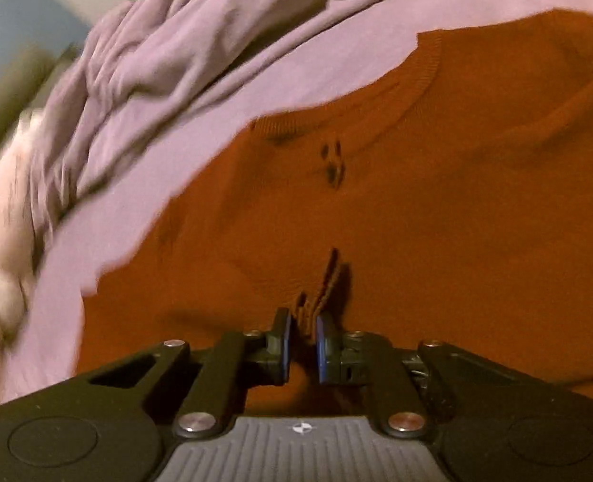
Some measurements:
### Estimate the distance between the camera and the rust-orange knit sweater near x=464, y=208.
158 mm, roughly.

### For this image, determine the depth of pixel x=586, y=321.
Looks like 93 mm.

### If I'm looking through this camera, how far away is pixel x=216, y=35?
It's about 394 mm away.

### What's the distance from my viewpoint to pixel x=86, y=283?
That's 446 mm.

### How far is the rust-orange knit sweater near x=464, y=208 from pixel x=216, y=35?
It's about 387 mm.

